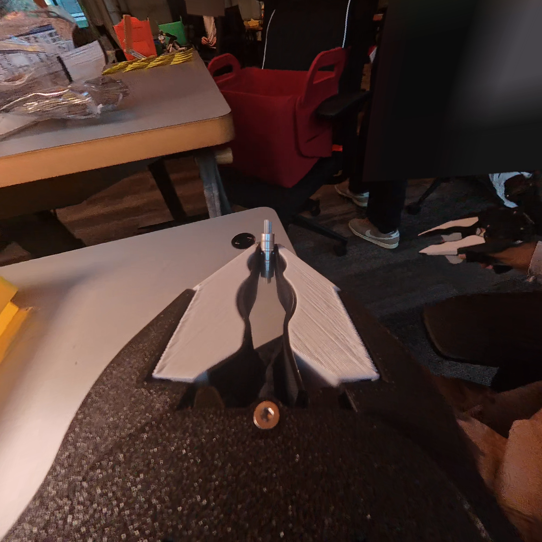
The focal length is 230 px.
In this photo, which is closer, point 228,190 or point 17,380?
point 17,380

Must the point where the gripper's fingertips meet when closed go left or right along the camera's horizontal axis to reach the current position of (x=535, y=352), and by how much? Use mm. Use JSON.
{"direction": "right", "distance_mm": 283}

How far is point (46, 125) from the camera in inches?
13.27

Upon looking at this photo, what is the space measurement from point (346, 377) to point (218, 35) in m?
3.16

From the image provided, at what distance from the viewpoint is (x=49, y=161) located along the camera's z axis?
0.894ft

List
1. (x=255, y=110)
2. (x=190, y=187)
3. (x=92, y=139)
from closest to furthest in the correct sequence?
1. (x=92, y=139)
2. (x=255, y=110)
3. (x=190, y=187)

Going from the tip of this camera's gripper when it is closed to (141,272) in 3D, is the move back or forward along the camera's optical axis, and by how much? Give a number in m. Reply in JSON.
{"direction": "forward", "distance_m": 0.160}

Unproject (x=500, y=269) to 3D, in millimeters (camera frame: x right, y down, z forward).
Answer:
(466, -3, 462)

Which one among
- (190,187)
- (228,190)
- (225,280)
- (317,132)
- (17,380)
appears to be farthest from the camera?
(190,187)

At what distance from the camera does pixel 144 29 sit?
7.096ft

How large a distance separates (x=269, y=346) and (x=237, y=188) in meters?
0.74

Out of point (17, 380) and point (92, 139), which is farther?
point (92, 139)

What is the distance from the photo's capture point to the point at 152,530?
0.04 metres

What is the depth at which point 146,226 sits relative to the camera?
153.7 cm

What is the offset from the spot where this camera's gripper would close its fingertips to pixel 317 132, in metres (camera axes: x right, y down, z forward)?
(0.144, -0.413, 0.551)

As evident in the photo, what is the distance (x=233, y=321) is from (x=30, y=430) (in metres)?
0.26

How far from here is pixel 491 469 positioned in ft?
0.66

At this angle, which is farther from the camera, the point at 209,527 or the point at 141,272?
the point at 141,272

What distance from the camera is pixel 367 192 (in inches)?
54.77

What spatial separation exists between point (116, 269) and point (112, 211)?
178.9cm

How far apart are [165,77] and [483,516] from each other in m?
0.79

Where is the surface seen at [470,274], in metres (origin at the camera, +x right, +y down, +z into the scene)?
(0.918, 0.018, 1.046)

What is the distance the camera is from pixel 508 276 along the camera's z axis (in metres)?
1.02

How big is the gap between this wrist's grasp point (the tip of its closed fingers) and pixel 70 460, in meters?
0.12

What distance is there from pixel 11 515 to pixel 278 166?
2.497 feet

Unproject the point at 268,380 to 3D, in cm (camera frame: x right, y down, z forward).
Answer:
(-0.2, 8.9, 18.6)

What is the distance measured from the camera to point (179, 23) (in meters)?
3.20
